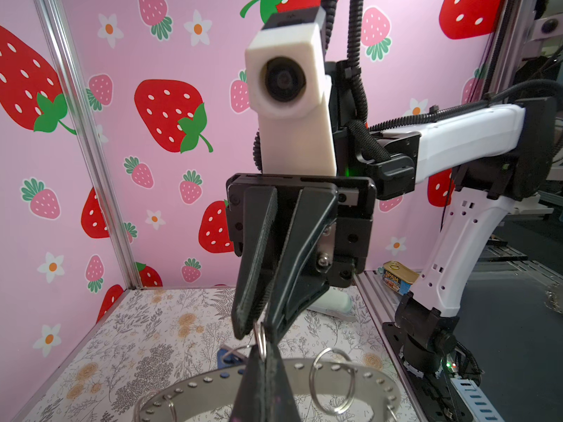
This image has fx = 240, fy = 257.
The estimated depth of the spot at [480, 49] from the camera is 580 mm.
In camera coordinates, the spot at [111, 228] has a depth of 683 mm.
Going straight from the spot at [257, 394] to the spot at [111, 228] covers 802 mm.
